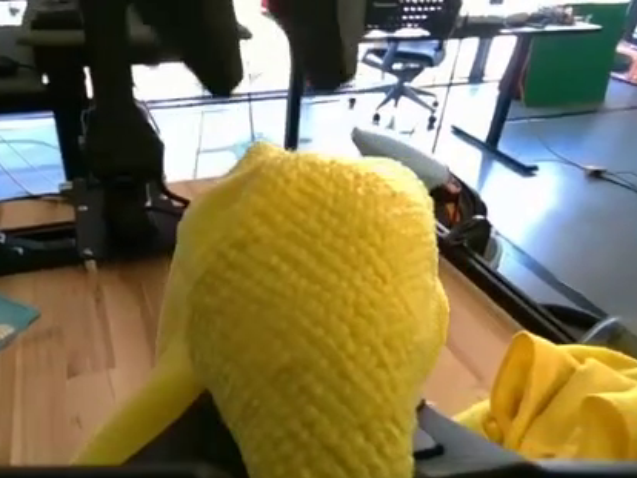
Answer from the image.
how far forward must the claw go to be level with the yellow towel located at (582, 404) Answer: about 0.141 m
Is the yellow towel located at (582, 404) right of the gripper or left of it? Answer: right
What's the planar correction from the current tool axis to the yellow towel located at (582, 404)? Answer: 0.176 m right and 0.109 m down
